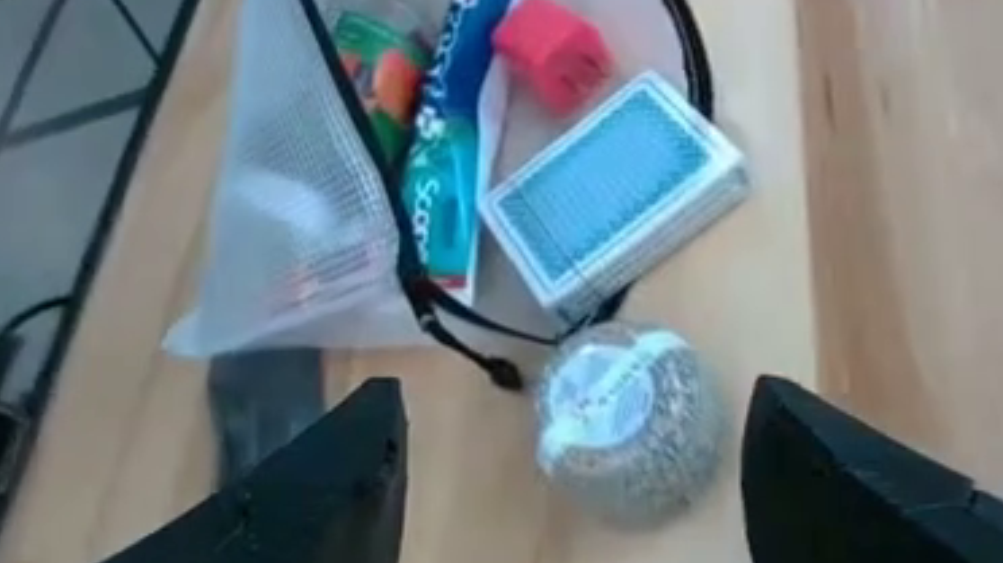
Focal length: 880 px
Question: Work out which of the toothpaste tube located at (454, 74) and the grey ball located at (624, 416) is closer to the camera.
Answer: the grey ball

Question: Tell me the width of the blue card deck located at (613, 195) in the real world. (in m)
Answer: about 0.093 m

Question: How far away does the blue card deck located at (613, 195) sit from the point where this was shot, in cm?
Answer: about 33.9 cm

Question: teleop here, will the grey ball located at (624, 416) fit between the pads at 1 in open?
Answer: no

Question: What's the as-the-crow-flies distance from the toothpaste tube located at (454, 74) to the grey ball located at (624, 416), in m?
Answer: about 0.185 m

